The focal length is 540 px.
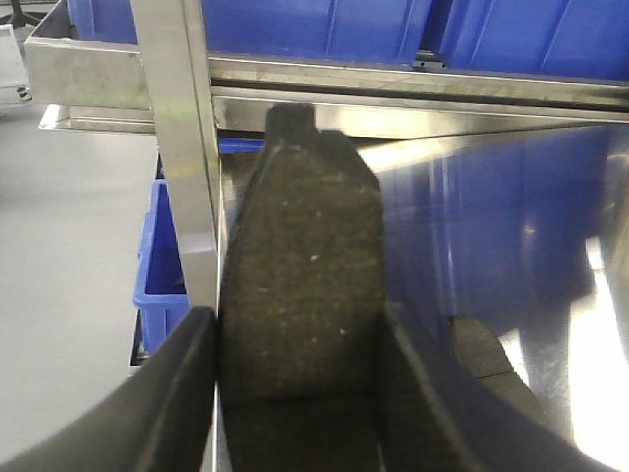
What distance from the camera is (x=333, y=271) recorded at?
107 mm

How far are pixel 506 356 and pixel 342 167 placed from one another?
315 mm

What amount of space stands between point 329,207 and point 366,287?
0.059 ft

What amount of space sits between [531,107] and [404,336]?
2.157ft

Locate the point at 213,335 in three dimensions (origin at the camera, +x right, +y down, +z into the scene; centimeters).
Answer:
(-2.0, 2.0, 11.1)

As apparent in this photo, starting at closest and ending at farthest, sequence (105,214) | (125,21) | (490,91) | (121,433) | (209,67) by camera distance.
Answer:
(121,433) < (209,67) < (125,21) < (490,91) < (105,214)

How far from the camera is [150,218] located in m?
0.973

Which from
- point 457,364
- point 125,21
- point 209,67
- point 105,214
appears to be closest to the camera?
point 457,364

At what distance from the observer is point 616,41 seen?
71.1cm

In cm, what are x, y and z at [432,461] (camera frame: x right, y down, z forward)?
(1.6, 3.1, 7.8)

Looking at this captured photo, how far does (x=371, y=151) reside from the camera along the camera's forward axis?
622 mm

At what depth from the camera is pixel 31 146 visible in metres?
2.135

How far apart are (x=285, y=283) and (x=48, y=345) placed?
1.431m

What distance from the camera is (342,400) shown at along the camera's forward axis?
0.114 metres

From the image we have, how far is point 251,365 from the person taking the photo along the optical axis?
0.359ft

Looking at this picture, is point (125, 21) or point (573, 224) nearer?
point (573, 224)

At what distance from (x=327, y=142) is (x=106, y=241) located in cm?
169.5

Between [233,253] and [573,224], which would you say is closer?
[233,253]

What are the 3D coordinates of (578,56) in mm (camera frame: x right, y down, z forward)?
(346, -235, 720)

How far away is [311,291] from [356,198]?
20mm

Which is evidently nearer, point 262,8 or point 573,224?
point 573,224

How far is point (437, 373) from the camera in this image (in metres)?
0.089

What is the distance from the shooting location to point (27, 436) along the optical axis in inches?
45.89
